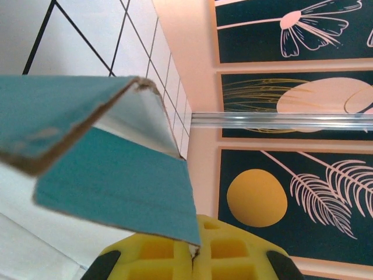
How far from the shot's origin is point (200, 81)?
63.6 centimetres

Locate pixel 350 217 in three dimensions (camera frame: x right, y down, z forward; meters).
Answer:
(0.476, 0.219, 0.659)

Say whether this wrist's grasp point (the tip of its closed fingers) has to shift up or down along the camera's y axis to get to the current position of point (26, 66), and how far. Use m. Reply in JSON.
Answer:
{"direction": "up", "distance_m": 0.090}

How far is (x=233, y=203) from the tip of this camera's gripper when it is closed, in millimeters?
665

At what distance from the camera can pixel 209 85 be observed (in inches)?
25.45

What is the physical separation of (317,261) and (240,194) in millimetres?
272

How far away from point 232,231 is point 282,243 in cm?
70.0

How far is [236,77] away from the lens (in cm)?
60.0

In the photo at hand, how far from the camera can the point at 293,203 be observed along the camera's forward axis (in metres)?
0.696

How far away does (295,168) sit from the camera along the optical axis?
73.0cm

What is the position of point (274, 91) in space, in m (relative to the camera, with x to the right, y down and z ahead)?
(0.249, -0.139, 0.644)

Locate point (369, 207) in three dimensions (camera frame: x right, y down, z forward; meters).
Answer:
(0.532, 0.191, 0.661)

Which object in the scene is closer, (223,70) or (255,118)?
(223,70)

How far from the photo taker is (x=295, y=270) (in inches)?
2.17

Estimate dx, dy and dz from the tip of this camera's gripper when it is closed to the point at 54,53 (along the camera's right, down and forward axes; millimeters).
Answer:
(-115, -110, 105)

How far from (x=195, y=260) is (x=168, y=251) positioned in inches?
0.59

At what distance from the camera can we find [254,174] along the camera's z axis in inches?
29.27

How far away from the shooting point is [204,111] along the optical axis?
796mm

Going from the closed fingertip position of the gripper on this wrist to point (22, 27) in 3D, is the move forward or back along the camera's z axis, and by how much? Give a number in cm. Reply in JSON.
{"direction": "forward", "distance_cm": 7.5}

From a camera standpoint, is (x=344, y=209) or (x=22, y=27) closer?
(x=22, y=27)

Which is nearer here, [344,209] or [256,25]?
[256,25]

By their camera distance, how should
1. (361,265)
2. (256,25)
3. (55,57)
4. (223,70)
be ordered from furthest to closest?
(361,265) > (223,70) > (256,25) > (55,57)

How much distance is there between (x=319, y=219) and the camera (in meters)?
0.670

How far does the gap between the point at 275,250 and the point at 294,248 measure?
71.2 cm

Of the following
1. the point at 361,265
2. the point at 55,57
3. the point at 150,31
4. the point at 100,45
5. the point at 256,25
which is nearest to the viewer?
the point at 55,57

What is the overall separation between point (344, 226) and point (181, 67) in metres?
0.637

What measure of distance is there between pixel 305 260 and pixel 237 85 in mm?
525
